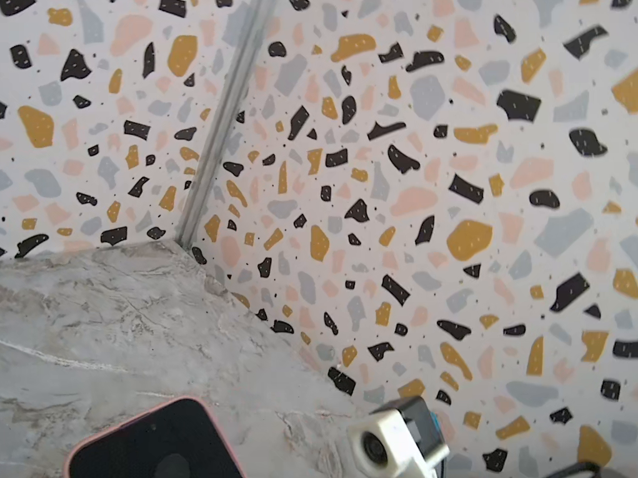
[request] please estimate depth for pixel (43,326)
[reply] The depth of pixel (43,326) is 507 millimetres.
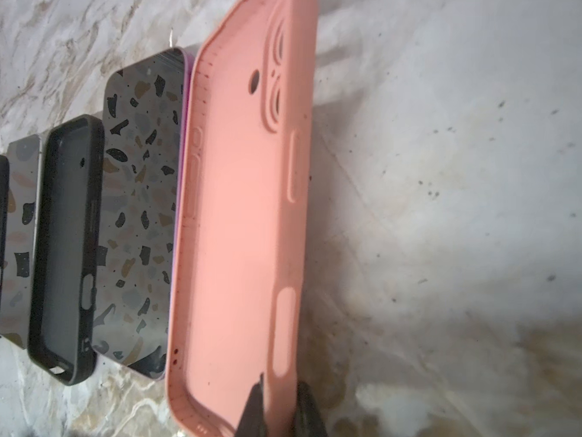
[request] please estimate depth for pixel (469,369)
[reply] The depth of pixel (469,369) is 80 millimetres.
